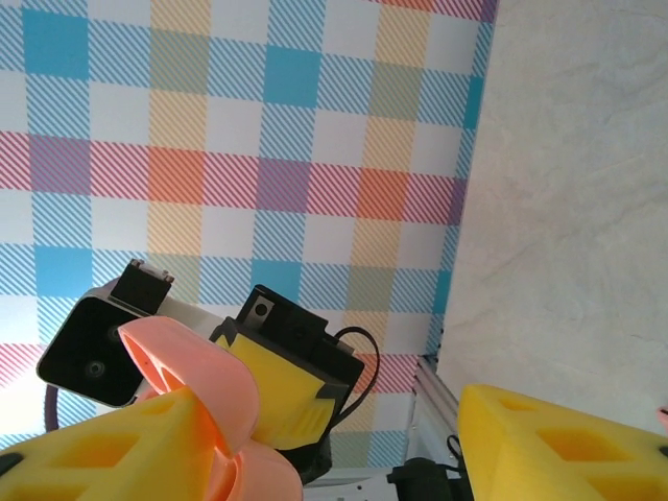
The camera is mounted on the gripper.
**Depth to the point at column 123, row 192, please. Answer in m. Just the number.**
0.657

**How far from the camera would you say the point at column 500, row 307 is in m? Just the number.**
0.553

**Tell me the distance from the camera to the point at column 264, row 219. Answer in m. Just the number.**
0.702

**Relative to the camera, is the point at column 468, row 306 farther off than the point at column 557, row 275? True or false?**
true

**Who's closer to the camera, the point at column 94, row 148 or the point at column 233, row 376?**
point at column 233, row 376

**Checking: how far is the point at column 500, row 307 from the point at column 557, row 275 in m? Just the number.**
0.116

